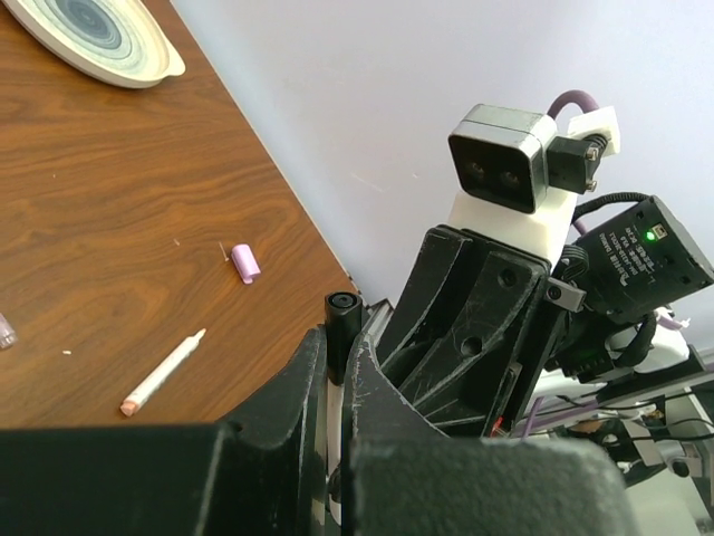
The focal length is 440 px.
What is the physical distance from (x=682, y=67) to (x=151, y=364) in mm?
691

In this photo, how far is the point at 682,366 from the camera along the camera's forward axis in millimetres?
456

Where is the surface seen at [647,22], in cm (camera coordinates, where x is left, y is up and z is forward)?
(-35.2, 30.9, 53.5)

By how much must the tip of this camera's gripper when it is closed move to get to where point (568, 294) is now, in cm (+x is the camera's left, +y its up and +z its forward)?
(-9.5, 1.5, 3.7)

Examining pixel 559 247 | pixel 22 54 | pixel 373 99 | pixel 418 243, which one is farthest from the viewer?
pixel 418 243

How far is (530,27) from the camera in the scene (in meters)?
0.58

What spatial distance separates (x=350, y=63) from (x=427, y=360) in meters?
0.61

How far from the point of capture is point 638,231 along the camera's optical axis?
0.748 ft

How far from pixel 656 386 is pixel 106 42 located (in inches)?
28.49

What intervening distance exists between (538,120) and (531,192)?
0.098 ft

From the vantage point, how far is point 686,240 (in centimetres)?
22.2

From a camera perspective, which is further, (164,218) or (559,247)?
(164,218)

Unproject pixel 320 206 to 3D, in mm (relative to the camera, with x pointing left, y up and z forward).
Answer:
(76, 115, 764)

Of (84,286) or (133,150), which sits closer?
(84,286)

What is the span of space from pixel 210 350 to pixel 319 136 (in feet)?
1.41

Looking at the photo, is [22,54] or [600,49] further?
[600,49]

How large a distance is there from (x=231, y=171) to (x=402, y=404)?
0.56 m

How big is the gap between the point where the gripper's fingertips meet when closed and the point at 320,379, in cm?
4.1

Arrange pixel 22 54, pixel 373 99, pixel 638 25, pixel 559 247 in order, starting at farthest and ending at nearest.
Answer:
pixel 373 99
pixel 638 25
pixel 22 54
pixel 559 247

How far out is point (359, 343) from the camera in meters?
0.13

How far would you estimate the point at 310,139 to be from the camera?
0.73 metres

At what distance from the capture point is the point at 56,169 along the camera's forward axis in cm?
37.9

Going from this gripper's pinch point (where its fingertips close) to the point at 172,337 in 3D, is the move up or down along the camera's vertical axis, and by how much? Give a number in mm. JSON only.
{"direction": "down", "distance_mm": 36}

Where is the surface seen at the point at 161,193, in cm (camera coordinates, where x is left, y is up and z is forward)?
(21.9, 8.4, 46.6)

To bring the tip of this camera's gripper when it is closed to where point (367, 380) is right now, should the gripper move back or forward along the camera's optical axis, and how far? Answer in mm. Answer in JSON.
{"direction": "back", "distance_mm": 47}

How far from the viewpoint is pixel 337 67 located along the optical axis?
0.68 m

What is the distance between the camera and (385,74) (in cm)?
65.9
